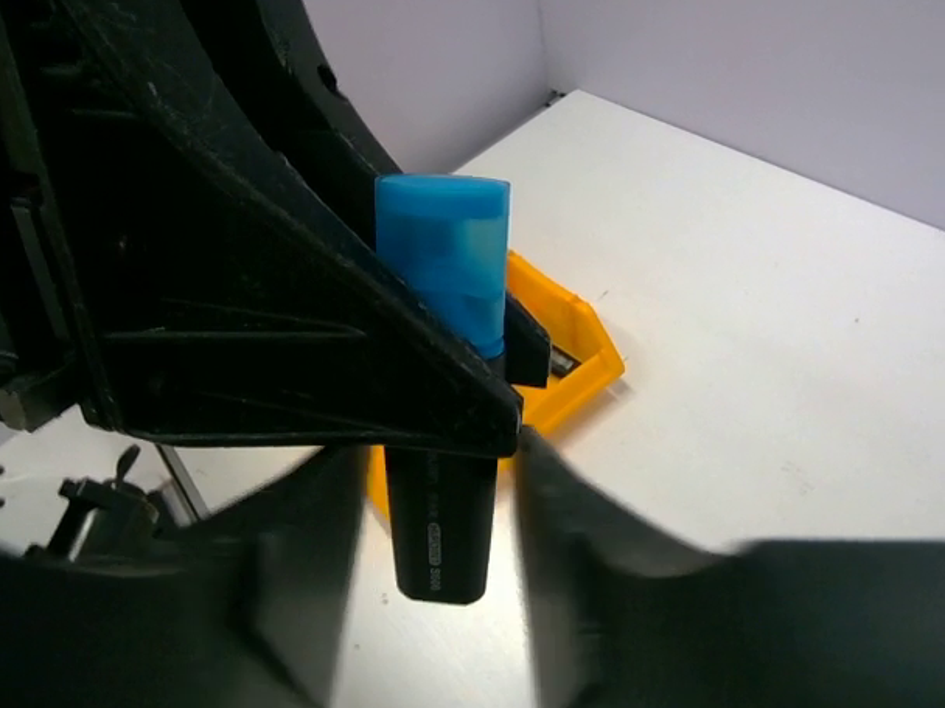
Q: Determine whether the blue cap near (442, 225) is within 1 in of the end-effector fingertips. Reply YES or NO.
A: NO
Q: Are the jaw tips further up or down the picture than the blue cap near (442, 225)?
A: down
